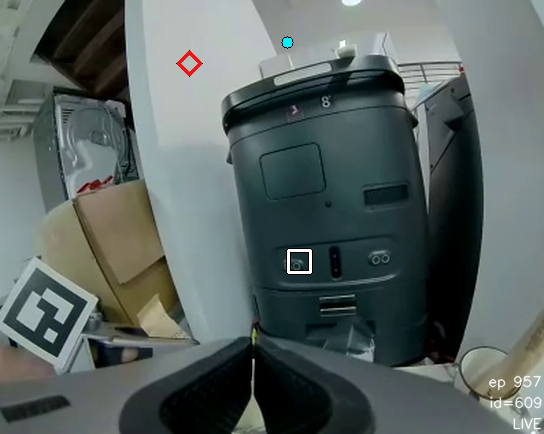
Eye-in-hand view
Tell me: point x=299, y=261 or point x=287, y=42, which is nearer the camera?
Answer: point x=299, y=261
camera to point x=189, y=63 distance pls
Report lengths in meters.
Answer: about 0.687 m
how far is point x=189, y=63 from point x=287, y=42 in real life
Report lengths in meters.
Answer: about 5.088 m
